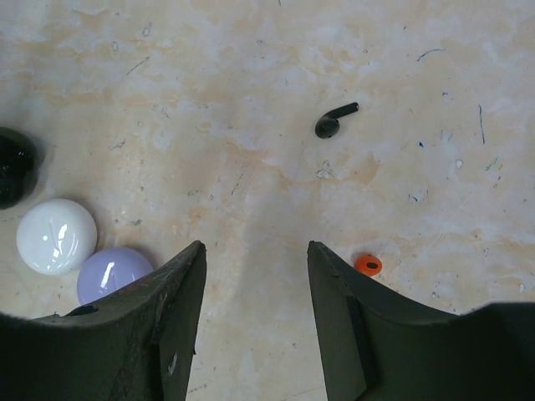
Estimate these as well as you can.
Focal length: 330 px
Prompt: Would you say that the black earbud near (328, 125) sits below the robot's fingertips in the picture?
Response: no

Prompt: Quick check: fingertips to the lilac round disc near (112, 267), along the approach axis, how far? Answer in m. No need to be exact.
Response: approx. 0.02m

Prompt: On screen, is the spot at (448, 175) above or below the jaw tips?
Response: above

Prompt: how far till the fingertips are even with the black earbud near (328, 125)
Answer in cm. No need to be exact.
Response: approx. 8cm

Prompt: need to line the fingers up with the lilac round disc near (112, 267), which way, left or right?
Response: left

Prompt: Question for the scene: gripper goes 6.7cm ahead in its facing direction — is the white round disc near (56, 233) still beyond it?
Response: no

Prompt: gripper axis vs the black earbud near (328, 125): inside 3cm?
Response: no

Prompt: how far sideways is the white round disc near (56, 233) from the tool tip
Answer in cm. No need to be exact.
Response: 13cm left

